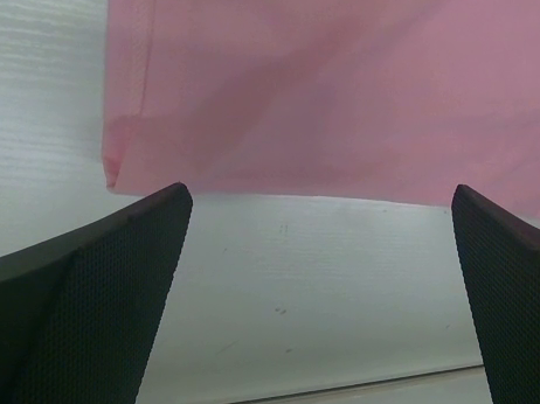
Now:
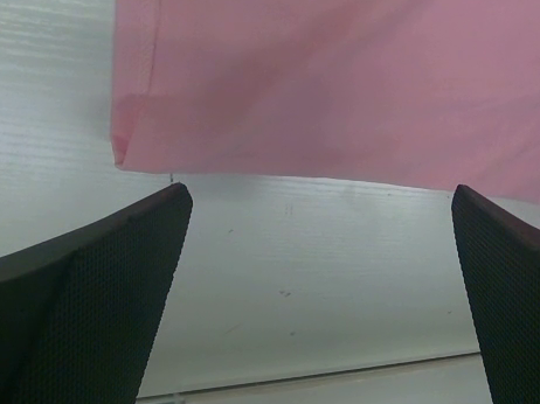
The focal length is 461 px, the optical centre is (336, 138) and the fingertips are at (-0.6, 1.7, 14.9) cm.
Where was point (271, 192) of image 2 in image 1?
[266, 211]
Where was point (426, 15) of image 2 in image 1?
[427, 28]
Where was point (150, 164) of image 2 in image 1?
[142, 185]
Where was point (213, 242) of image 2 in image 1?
[207, 261]
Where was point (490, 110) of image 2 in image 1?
[489, 124]
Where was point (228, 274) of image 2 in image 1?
[223, 293]
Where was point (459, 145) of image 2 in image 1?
[458, 160]
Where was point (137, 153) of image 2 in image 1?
[129, 174]
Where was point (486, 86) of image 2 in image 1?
[485, 101]
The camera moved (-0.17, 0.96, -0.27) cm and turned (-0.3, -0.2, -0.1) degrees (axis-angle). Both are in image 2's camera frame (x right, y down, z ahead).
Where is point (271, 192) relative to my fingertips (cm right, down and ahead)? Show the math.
In image 1: (266, 211)
Lens distortion: small
With the camera's turn undone = (266, 211) rotated by (0.3, 0.2, 0.1) degrees = (268, 208)
Shift in y = 208 − 192 = 16 px
Pixels from centre = 208 − 138 = 70 px
Depth = (focal length × move down − pixels from centre × move ahead) / shift = (461 × 0.96 − 70 × (-0.27)) / 16 = (442.56 − (-18.9)) / 16 = 461.46 / 16 = 28.8 cm
Right of the camera = (x − centre x) × depth / focal length = (271 − 336) × 28.8 / 461 = -4.1 cm
Down from the camera = (y − centre y) × depth / focal length = (192 − 138) × 28.8 / 461 = 3.4 cm
From the fingertips = (right, down, depth) − fingertips = (-4.1, 3.4, 28.8) − (-0.6, 1.7, 14.9) = (-3.5, 1.7, 13.9) cm
Is that point where the fingertips would close? no
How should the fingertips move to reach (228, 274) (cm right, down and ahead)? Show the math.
In image 1: (223, 293)
Lens distortion: small
With the camera's turn undone = (223, 293) rotated by (0.3, 0.2, 0.1) degrees = (225, 290)
Shift in y = 290 − 274 = 16 px
Pixels from centre = 290 − 138 = 152 px
Depth = (focal length × move down − pixels from centre × move ahead) / shift = (461 × 0.96 − 152 × (-0.27)) / 16 = (442.56 − (-41.04)) / 16 = 483.6 / 16 = 30.2 cm
Right of the camera = (x − centre x) × depth / focal length = (228 − 336) × 30.2 / 461 = -7.1 cm
Down from the camera = (y − centre y) × depth / focal length = (274 − 138) × 30.2 / 461 = 8.9 cm
From the fingertips = (right, down, depth) − fingertips = (-7.1, 8.9, 30.2) − (-0.6, 1.7, 14.9) = (-6.5, 7.2, 15.3) cm
Is that point where the fingertips would close? no
